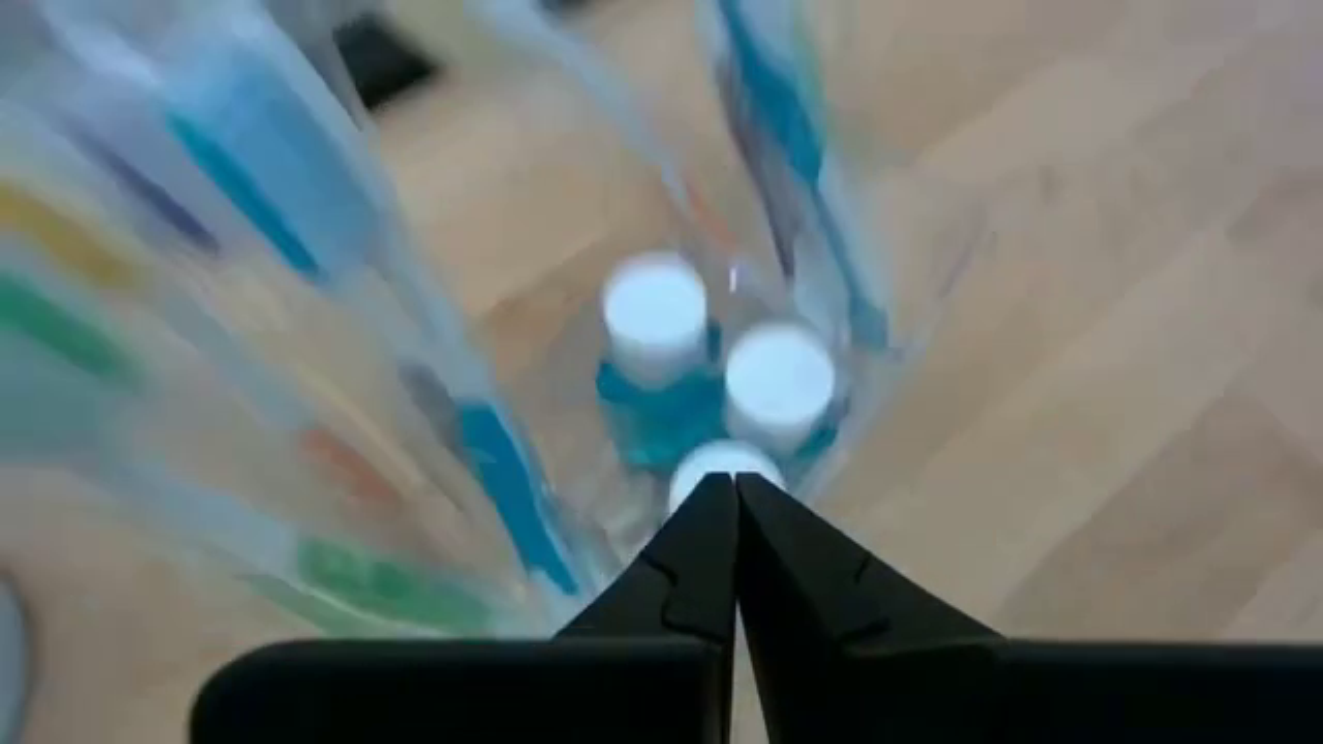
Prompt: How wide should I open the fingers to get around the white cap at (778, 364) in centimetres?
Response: 2.2 centimetres

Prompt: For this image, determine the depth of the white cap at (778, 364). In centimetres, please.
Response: 13.4 centimetres

